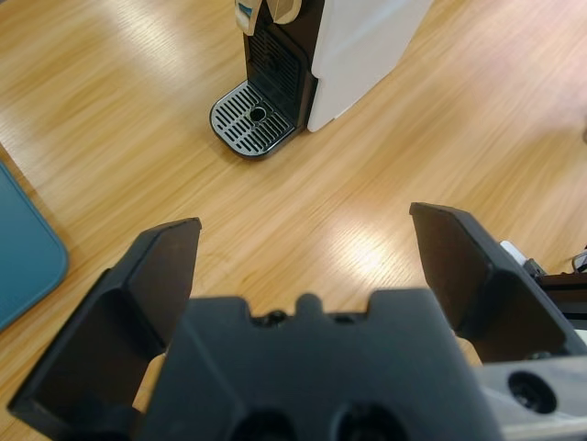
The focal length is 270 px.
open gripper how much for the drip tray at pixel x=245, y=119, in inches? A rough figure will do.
approximately 3 inches
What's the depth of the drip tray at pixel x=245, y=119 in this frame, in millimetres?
approximately 313 millimetres
